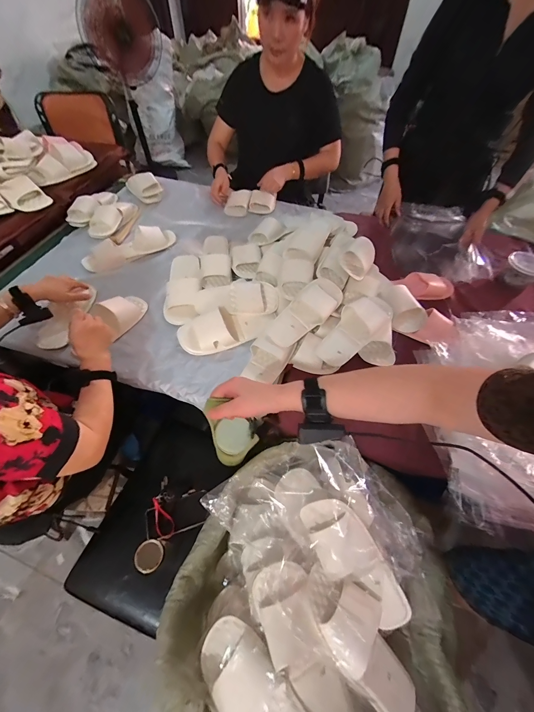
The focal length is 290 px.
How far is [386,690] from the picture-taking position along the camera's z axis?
457 millimetres

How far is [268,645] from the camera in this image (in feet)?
1.515

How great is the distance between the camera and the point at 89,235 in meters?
1.065

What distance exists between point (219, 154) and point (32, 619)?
78.83 inches

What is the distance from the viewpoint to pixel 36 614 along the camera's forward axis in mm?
994

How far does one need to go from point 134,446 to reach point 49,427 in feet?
2.746

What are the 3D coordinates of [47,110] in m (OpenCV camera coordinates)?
(-1.498, -1.671, 1.944)

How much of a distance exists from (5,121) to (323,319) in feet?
7.729

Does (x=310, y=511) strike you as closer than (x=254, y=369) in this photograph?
Yes

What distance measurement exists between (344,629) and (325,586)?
0.219 ft

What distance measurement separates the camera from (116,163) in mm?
1341

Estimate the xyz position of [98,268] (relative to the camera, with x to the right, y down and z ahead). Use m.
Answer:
(-0.566, -0.294, 0.956)

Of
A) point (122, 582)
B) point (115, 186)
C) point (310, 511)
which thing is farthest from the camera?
point (115, 186)

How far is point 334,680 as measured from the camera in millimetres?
450

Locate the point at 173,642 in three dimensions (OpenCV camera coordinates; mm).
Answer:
(-155, 475, 473)

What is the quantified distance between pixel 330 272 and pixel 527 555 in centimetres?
77.4

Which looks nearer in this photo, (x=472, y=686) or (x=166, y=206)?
(x=472, y=686)

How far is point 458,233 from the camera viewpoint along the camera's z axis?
1.258m

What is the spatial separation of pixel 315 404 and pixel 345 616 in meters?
0.338

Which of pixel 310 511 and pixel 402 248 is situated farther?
pixel 402 248

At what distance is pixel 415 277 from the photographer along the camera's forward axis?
0.941m

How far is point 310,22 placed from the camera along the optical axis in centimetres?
96.9

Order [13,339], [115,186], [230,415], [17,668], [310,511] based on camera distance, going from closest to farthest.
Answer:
1. [230,415]
2. [310,511]
3. [13,339]
4. [17,668]
5. [115,186]
